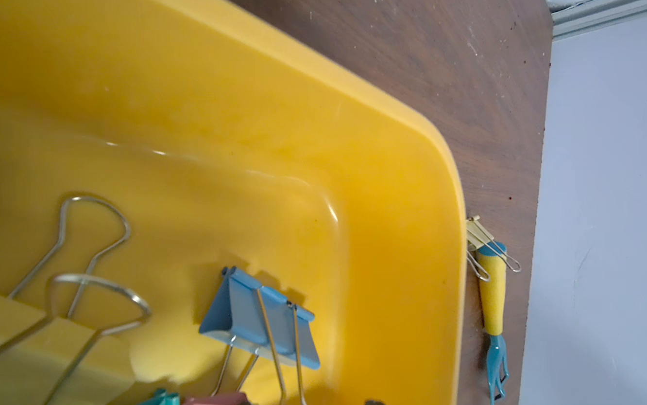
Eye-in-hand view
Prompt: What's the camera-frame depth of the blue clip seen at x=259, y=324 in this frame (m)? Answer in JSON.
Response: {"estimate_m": 0.121}

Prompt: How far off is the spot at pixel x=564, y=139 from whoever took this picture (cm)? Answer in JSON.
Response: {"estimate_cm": 52.4}

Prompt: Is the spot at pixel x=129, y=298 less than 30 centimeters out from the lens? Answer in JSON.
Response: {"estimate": true}

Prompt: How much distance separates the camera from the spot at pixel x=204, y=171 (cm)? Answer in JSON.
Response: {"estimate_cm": 12.1}

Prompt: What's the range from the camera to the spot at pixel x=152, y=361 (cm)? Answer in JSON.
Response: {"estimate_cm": 10.9}

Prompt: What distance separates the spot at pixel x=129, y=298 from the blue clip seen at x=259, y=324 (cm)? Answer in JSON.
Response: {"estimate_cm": 4.5}

